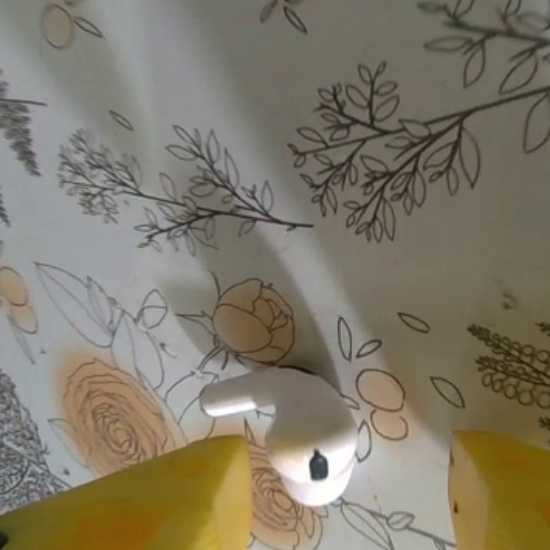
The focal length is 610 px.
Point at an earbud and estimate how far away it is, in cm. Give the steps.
Location: (310, 439)
Opposite edges: (243, 375), (350, 479)
Size in the image = √((350 - 243)² + (479 - 375)²) = 149 px
Real size ≈ 2.5 cm
Depth = focal length · real size / size in the image = 610 · 2.5 / 149 = 10.2 cm
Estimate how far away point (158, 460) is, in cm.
8.2
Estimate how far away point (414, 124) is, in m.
0.083
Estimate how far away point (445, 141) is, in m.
0.081
